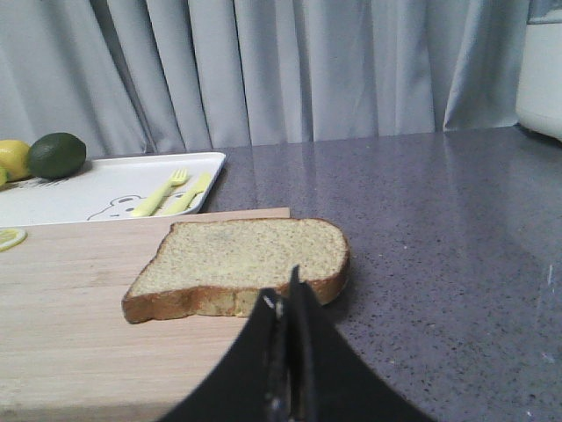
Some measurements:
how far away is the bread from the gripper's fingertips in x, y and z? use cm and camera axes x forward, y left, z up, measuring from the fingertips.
[17.3, 4.9, -1.3]

